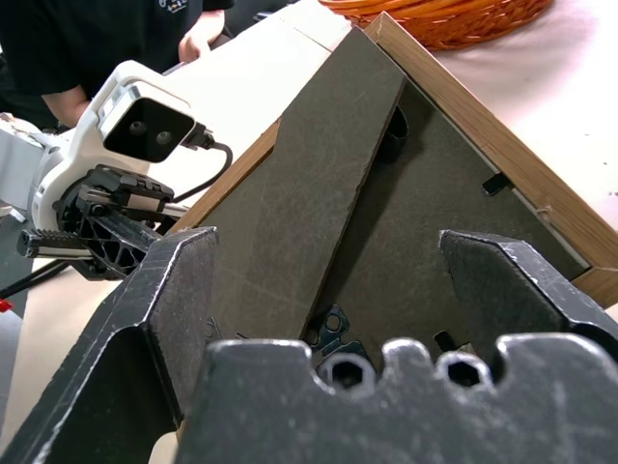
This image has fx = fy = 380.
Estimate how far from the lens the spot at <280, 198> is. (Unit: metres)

0.17

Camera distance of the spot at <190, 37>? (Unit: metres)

0.85

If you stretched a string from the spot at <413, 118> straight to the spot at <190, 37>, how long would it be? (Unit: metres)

0.86

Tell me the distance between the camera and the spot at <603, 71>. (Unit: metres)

0.27

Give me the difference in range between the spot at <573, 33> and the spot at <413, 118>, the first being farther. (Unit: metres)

0.17

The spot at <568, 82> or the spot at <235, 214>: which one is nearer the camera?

spot at <235, 214>

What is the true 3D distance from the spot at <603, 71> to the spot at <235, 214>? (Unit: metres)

0.29

